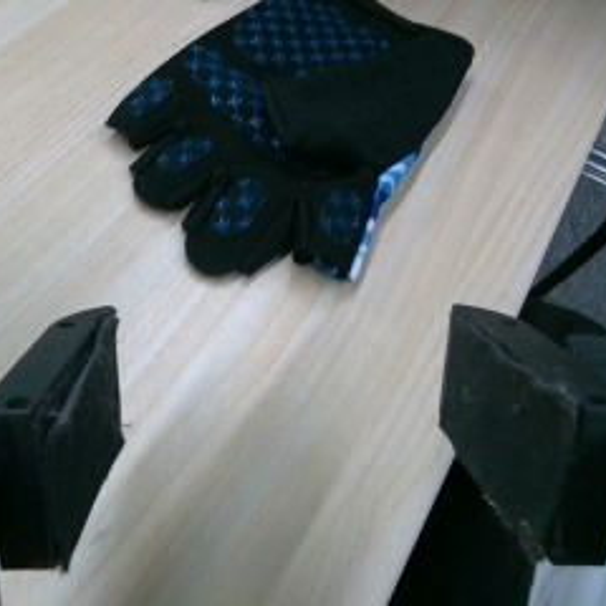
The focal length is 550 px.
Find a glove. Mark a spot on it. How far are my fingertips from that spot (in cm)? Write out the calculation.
Where the fingertips would meet: pixel (289, 334), depth ≈ 11.2 cm
Glove: pixel (281, 119), depth ≈ 15.8 cm
Ahead = object depth − fingertip depth = 15.8 − 11.2 = 4.6 cm
Right of the fingertips ≈ 0.2 cm
Down from the fingertips ≈ -5.9 cm
Straight-line distance = √(ahead² + right² + down²) = √(4.6² + 0.2² + (-5.9)²) = 7.5 cm
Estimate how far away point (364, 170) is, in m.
0.157
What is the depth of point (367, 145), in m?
0.159
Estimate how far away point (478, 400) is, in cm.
8.6
